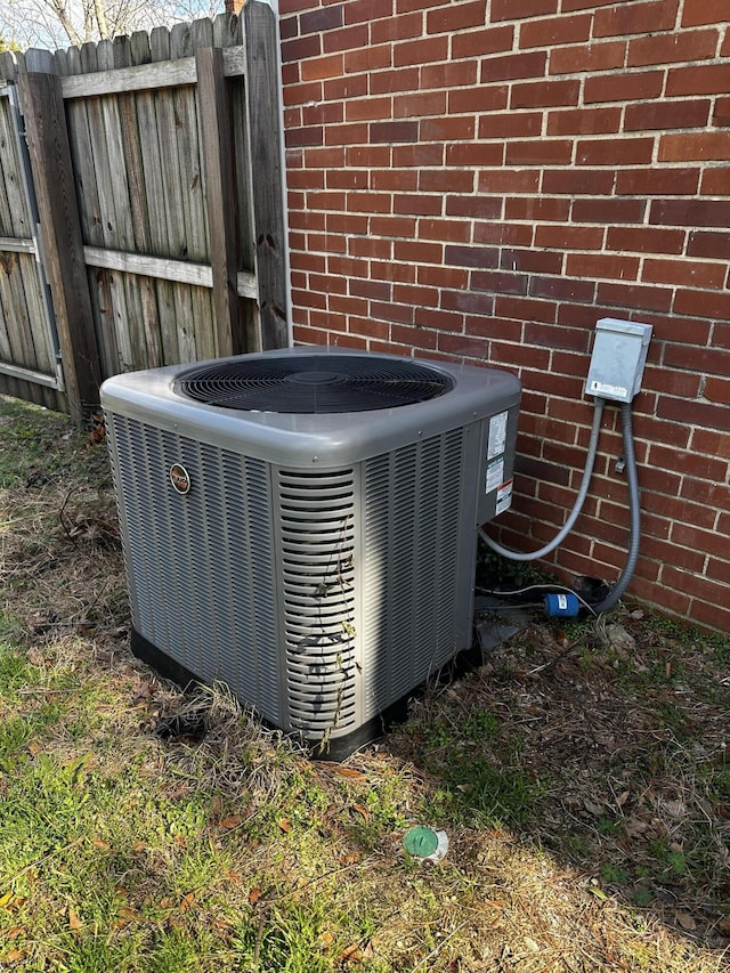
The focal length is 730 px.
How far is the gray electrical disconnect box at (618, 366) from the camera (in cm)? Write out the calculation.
Endpoints: (625, 320), (611, 401)
Actual span ≈ 26.8 cm
Span in pixels = sqrt((625 - 611)^2 + (401 - 320)^2) = 82 px
Distance from the camera = focal length * actual span / span in pixels = 730 * 26.8 / 82 = 238.6 cm
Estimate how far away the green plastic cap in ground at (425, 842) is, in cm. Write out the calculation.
Endpoints: (401, 844), (449, 844)
Actual span ≈ 12.1 cm
Span in pixels = 449 - 401 = 48 px
Distance from the camera = focal length * actual span / span in pixels = 730 * 12.1 / 48 = 184.0 cm
